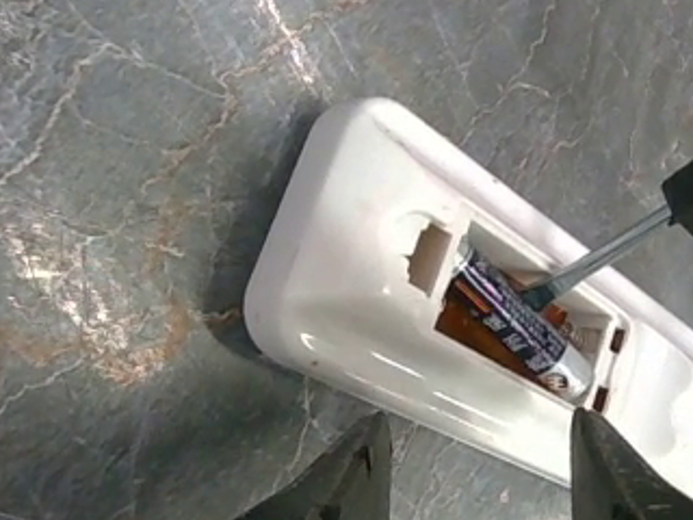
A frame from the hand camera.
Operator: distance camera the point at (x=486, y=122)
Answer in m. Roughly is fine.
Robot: 0.18m
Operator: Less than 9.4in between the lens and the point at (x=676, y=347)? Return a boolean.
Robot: True
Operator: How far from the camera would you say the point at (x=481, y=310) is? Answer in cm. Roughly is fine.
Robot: 16cm
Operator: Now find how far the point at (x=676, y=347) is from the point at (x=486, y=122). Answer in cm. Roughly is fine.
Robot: 7cm
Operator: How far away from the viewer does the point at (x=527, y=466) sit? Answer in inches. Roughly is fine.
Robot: 6in
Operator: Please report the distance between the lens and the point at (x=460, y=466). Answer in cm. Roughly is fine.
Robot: 18cm
